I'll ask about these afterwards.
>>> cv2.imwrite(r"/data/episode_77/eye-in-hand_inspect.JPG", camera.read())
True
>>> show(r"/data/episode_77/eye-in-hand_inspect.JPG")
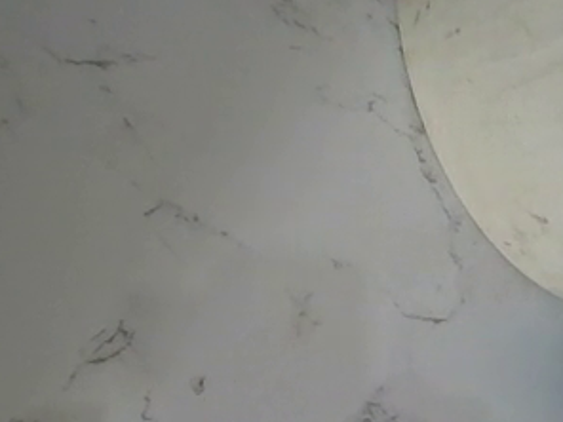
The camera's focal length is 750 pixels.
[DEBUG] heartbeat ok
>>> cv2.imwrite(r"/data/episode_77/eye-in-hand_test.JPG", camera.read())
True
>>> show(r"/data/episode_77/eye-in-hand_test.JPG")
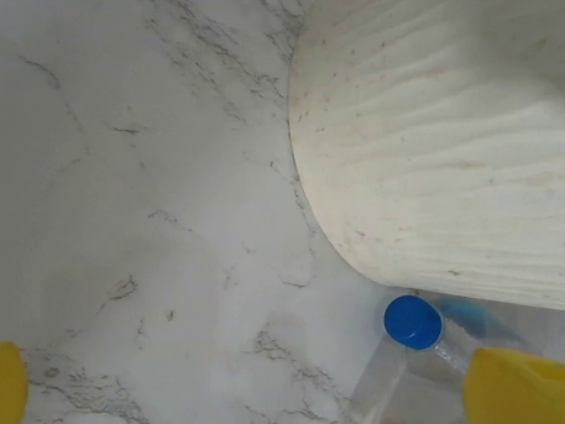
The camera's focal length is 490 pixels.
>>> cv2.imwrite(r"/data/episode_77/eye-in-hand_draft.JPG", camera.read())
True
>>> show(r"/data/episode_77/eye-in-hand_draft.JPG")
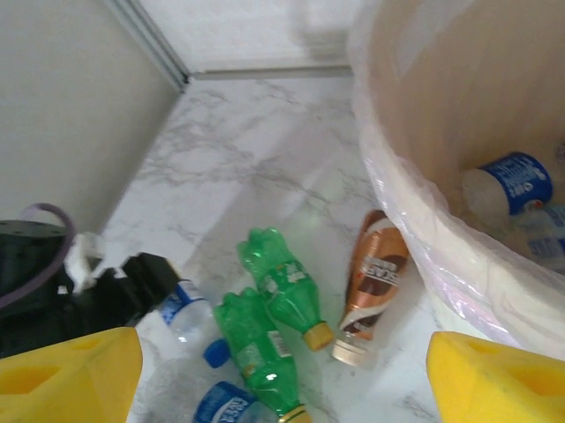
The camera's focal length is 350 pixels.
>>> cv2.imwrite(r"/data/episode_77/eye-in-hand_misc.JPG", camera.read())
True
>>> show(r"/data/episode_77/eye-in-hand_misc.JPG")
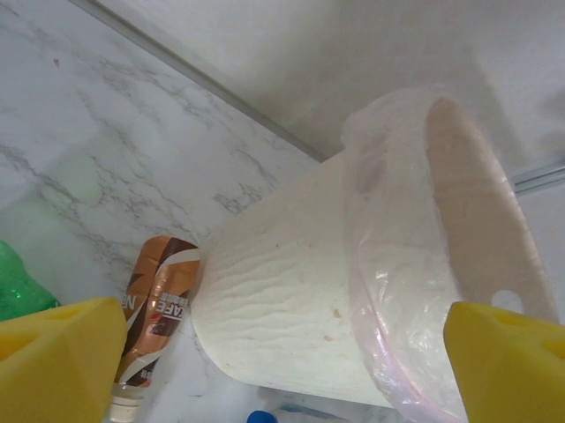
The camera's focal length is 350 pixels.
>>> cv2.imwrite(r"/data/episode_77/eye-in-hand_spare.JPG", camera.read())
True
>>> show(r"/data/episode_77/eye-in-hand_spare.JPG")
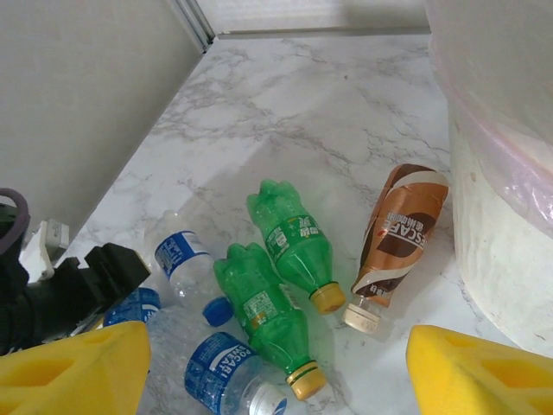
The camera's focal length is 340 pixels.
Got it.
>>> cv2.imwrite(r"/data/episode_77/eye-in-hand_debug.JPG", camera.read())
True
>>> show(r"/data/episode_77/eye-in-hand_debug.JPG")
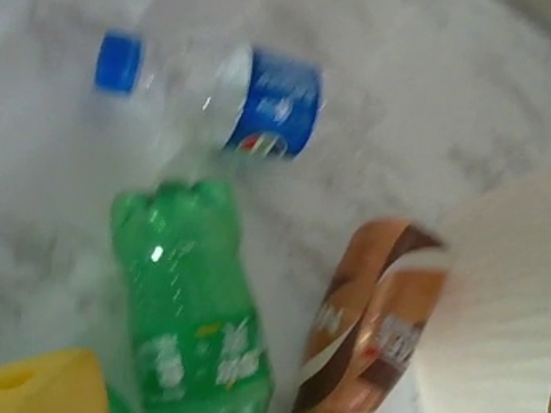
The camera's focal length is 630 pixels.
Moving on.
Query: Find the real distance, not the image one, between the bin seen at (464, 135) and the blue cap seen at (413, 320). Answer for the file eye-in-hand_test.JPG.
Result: ~13.8 cm
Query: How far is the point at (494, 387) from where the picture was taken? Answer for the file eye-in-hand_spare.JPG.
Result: ~6.0 cm
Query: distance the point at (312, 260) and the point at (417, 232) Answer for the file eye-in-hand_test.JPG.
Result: ~6.9 cm
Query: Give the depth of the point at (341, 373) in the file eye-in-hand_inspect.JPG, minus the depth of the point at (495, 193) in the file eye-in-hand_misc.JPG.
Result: -15.3 cm
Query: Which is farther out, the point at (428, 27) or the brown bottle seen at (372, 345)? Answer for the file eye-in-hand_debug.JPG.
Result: the point at (428, 27)
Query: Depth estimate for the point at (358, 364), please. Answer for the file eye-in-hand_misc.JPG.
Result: ~23.1 cm
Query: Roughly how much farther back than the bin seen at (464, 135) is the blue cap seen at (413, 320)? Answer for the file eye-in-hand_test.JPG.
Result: ~9.8 cm
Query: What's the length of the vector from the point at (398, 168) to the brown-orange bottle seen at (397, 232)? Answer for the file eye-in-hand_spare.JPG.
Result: ~6.8 cm
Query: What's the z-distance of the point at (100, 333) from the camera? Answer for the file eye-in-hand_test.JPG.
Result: ~19.9 cm
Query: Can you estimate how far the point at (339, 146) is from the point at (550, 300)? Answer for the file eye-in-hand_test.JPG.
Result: ~12.5 cm
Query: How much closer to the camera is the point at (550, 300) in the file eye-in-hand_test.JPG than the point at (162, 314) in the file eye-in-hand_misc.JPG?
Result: 7.4 cm
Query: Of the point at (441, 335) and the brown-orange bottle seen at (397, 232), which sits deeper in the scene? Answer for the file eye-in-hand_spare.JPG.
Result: the brown-orange bottle seen at (397, 232)
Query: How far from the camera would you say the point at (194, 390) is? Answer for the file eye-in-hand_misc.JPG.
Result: ~36.6 cm
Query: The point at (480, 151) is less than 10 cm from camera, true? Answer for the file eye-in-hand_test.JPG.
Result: no
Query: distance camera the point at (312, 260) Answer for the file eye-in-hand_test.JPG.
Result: ~29.0 cm
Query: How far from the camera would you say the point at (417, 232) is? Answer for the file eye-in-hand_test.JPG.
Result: ~24.5 cm
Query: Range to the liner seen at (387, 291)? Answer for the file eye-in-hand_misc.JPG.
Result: ~20.0 cm
